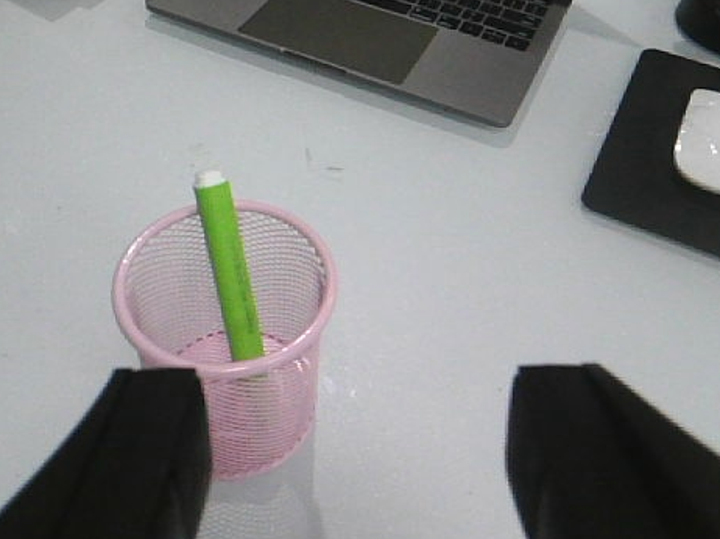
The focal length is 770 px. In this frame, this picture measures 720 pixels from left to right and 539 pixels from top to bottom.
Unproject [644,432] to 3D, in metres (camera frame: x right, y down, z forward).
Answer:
(0.034, 0.019, 0.094)

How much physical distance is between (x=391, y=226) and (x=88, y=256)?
0.18 m

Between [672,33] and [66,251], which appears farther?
[672,33]

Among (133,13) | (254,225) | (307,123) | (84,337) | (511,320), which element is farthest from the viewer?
(133,13)

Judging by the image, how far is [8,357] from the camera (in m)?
0.39

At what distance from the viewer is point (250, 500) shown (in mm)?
357

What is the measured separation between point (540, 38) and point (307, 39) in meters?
0.18

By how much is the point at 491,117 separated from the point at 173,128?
219 millimetres

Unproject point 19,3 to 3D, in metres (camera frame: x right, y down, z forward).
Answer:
(-0.270, -0.210, 0.593)

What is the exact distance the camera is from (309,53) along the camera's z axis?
1.847ft

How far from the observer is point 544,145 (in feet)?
1.75

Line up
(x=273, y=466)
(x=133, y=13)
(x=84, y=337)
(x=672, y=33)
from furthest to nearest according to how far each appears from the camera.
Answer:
(x=672, y=33) → (x=133, y=13) → (x=84, y=337) → (x=273, y=466)

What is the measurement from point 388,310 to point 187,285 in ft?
0.40

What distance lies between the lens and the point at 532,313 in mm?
438

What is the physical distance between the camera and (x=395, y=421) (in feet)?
1.27

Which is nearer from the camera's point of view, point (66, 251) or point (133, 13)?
point (66, 251)

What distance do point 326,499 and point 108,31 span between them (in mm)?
402

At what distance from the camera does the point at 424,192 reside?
49.4cm

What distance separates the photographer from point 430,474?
1.224 feet

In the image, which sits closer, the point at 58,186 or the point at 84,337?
the point at 84,337

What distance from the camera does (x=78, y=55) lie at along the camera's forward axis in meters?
0.56

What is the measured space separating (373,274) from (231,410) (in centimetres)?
15.7

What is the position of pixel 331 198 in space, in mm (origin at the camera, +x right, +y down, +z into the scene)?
(-18, -45, 483)
